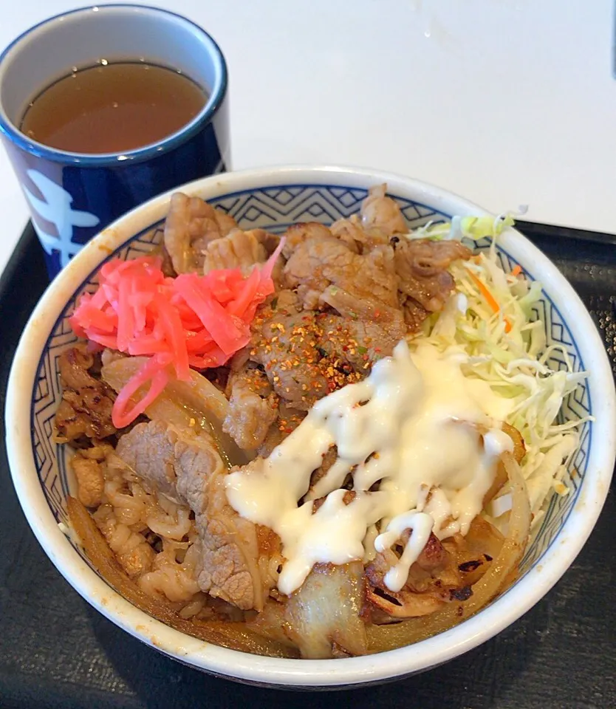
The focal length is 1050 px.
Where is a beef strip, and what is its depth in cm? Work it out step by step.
Position in the image: (210, 508)
Edge pixels: (148, 424), (264, 601)
Size in the image = √((264 - 148)² + (601 - 424)²) = 212 px
True size ≈ 5.3 cm
Distance = focal length · true size / size in the image = 1050 · 5.3 / 212 = 26.2 cm
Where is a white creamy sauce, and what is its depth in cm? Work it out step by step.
Position in the image: (388, 452)
Edge pixels: (275, 529), (494, 394)
Size in the image = √((494 - 275)² + (529 - 394)²) = 257 px
True size ≈ 6.6 cm
Distance = focal length · true size / size in the image = 1050 · 6.6 / 257 = 27.0 cm
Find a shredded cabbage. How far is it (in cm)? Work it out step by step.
Position in the image: (507, 356)
Edge pixels: (459, 218), (558, 493)
Size in the image = √((558 - 459)² + (493 - 218)²) = 292 px
True size ≈ 8.5 cm
Distance = focal length · true size / size in the image = 1050 · 8.5 / 292 = 30.6 cm
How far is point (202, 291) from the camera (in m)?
0.288
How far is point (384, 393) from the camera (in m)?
0.273
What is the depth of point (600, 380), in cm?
28.5
